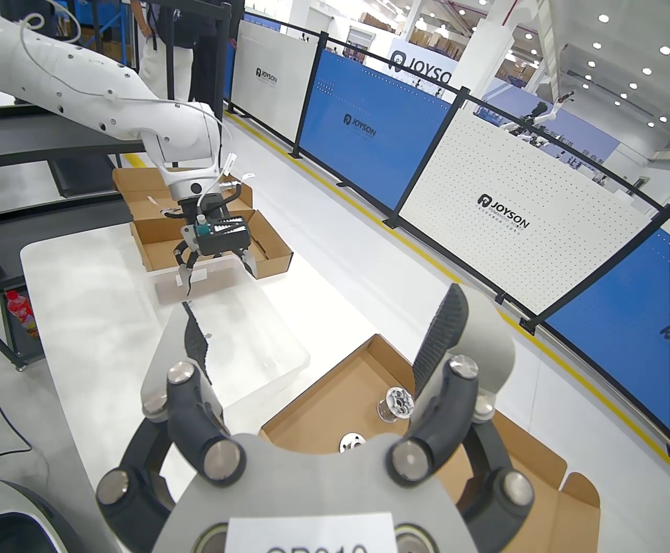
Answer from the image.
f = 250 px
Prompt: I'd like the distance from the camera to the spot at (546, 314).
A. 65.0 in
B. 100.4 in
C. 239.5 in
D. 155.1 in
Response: A.

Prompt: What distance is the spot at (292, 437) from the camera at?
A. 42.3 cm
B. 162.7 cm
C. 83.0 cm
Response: A.

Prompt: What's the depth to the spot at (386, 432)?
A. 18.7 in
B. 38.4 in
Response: A.

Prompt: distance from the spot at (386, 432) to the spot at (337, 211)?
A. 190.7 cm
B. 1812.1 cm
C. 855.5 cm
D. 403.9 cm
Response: A.

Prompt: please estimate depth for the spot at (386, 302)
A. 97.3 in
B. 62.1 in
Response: B.

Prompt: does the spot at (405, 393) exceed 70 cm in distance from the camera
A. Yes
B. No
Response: B.

